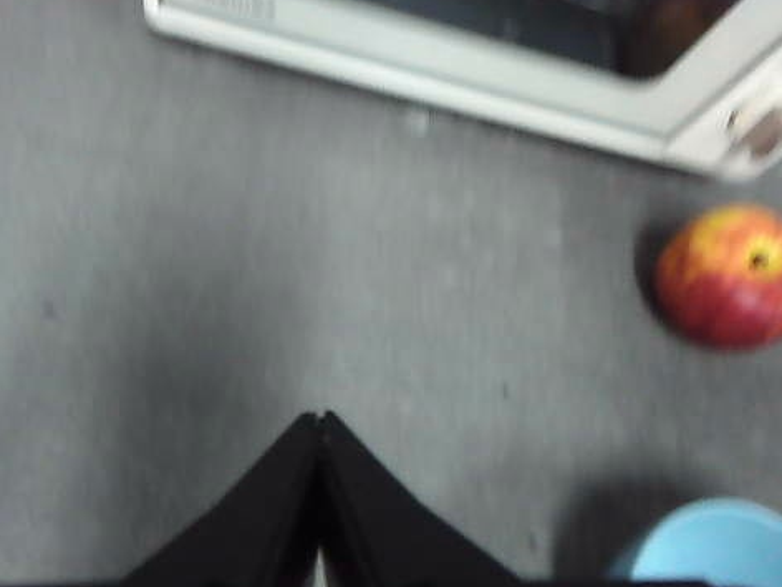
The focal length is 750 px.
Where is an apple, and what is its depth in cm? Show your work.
Location: (734, 276)
Edges: (707, 213), (763, 344)
Span in pixels = sqrt((763 - 707)^2 + (344 - 213)^2) = 142 px
Physical span ≈ 7.4 cm
Depth = focal length * physical span / span in pixels = 750 * 7.4 / 142 = 39.1 cm
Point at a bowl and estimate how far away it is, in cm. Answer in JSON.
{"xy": [744, 553], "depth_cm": 32.5}
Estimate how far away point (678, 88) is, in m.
0.400
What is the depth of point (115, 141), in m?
0.375
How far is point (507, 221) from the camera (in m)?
0.425
